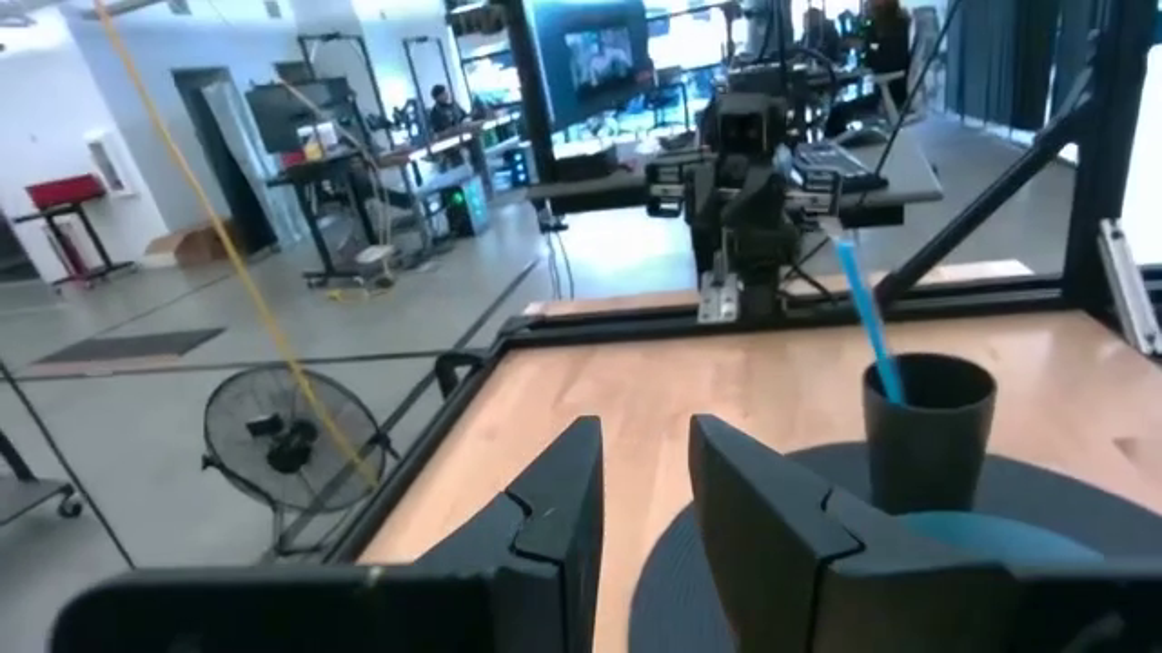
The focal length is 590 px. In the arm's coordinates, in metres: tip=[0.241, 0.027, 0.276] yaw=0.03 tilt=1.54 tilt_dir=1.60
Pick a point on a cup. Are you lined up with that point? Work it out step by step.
Cup: pixel (930, 432)
Going straight down, the gripper lands: below the picture
Offset right in the picture ≈ 0.171 m
Offset up in the picture ≈ 0.208 m
Picture right, in the arm's axes = (cos(yaw), sin(yaw)) = (cos(0.03), sin(0.03)) = (1.000, 0.030)
Picture up, in the arm's axes = (-sin(yaw), cos(yaw)) = (-0.030, 1.000)
Move = offset right · picture right + offset up · picture up = 0.171 · (1.000, 0.030) + 0.208 · (-0.030, 1.000) = (0.165, 0.213) m
Goal = tip + move = (0.241, 0.027) + (0.165, 0.213) = (0.406, 0.240) m
Distance to move = √(0.165² + 0.213²) = 0.269 m
Lined up (within 0.02 m)? 0.269 ≥ 0.02, so no
